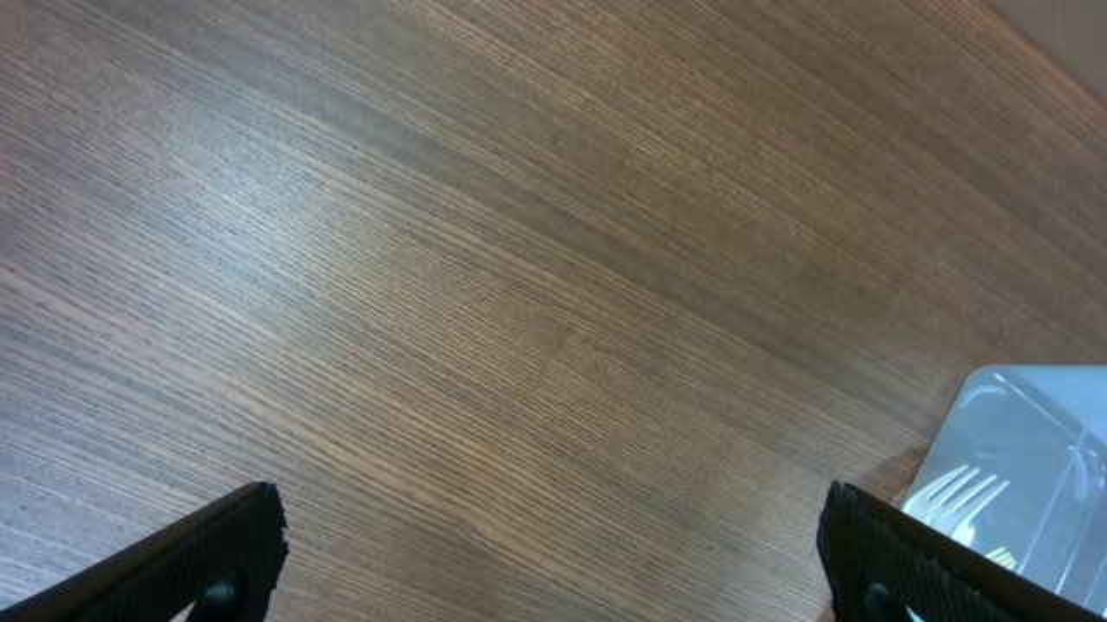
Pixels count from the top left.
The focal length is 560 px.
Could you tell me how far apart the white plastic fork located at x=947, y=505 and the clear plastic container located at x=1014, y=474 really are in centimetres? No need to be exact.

5 cm

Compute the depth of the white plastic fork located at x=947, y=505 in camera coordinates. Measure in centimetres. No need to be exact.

29 cm

